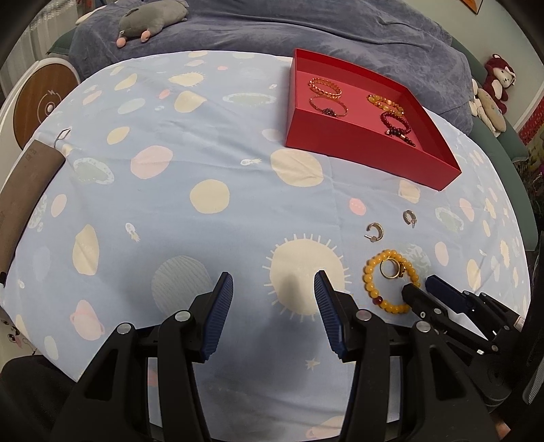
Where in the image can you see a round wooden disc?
(44, 102)

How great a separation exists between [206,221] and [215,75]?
0.897 feet

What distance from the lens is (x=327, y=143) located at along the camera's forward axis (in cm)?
20.1

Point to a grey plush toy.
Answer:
[152, 20]

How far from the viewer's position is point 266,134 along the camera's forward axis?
218 mm

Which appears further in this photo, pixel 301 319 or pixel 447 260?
pixel 447 260

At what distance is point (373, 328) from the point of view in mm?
68

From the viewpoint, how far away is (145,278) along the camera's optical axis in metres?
0.134

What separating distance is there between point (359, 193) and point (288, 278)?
0.115 meters

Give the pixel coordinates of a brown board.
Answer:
(23,190)

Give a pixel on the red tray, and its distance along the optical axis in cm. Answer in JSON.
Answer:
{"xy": [357, 149], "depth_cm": 20.2}

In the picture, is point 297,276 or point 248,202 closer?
point 297,276

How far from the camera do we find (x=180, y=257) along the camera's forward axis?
0.482 ft

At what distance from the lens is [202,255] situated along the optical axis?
151mm

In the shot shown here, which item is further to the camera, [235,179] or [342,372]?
[235,179]

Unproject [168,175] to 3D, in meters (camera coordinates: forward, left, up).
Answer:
(0.177, 0.098, 0.043)

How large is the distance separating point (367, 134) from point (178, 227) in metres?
0.195

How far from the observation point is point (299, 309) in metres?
0.144

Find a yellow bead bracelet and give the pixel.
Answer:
(368,272)

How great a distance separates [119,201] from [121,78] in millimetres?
336

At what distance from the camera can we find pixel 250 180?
187 mm

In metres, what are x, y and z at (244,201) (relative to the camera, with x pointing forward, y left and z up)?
(0.177, 0.024, 0.017)

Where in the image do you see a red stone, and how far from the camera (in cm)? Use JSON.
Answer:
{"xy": [378, 301], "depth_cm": 15.2}
